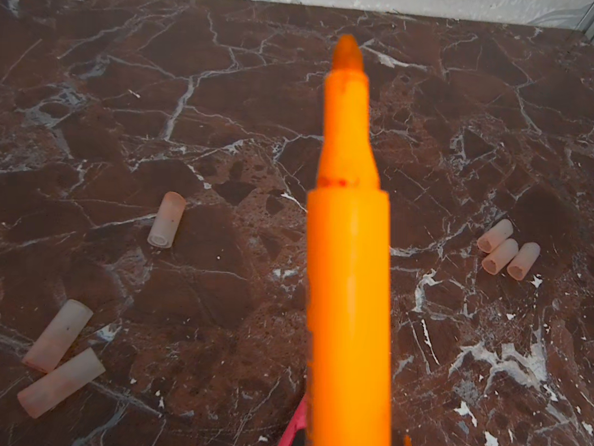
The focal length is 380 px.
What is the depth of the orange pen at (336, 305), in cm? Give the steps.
True span ≈ 1.4 cm
Edge pixels: (308, 305), (389, 305)
Span in the image = 389 - 308 = 81 px
Distance = focal length · true span / span in the image = 380 · 1.4 / 81 = 6.6 cm
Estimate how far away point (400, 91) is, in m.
0.438
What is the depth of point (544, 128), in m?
0.476
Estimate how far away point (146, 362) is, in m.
0.225
